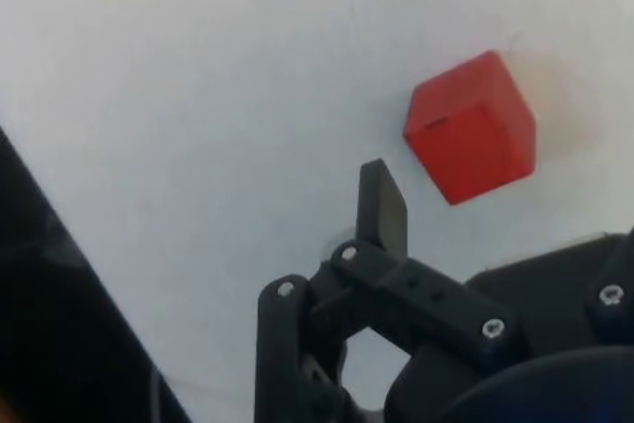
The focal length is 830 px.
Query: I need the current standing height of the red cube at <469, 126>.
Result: 51 mm.
